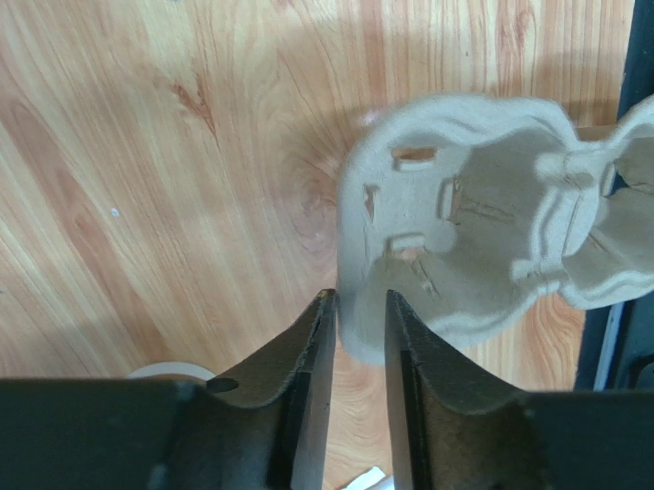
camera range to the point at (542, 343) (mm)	297
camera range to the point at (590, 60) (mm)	203
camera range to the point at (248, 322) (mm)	242
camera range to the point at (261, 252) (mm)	223
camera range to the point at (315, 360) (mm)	98
